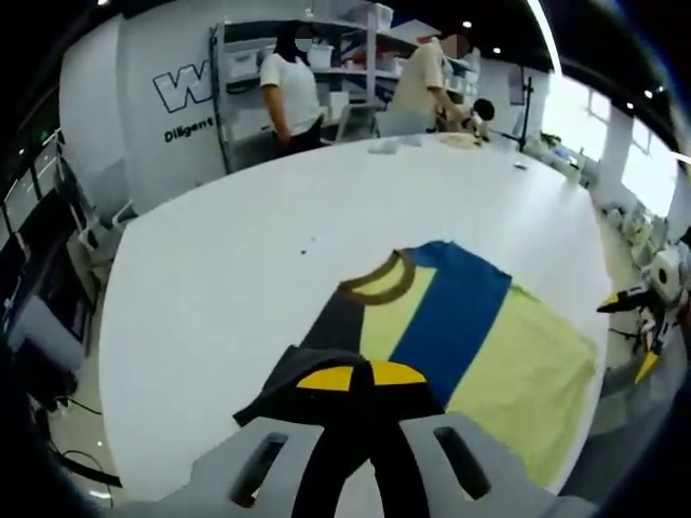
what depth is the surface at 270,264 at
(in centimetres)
37.7 cm

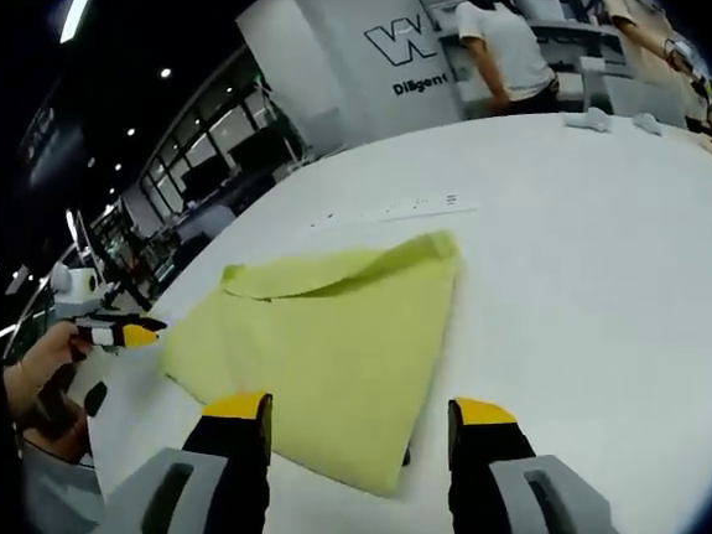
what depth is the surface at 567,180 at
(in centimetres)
25.3 cm

